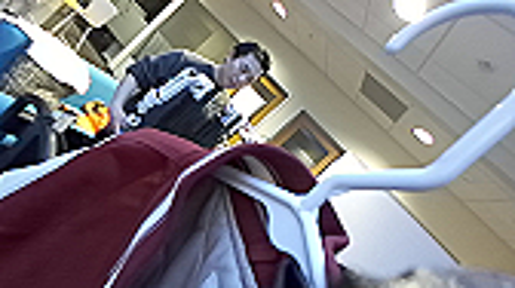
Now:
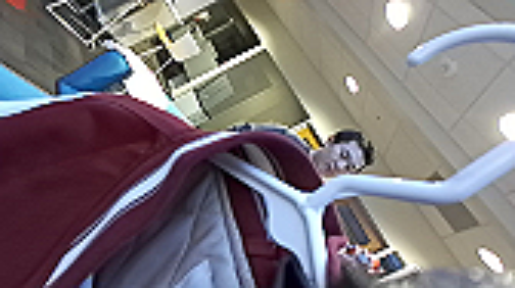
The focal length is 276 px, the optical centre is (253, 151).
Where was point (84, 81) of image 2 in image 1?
out of view
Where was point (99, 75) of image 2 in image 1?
[0, 57]
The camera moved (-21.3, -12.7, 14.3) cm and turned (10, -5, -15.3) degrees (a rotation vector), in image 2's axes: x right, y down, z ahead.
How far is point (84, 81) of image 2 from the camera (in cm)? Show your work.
Match in image 1: out of view, so can't triangulate
Depth ≈ 144.7 cm
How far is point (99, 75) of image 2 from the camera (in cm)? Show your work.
Match in image 1: (0, 57)
Lens distortion: small
Without the rotation = (0, 57) rotated by (-10, 5, 15.3) degrees = (76, 60)
Shift in x = 76 - 99 = -23 px
Pixels from centre = 76 - 253 = -177 px
Depth = (focal length × move right - pixels from centre × move ahead) / shift = (276 × (-21.3) - (-177) × 14.3) / (-23) = (-5878.8 - (-2531.1)) / (-23) = -3347.7 / (-23) = 145.6 cm
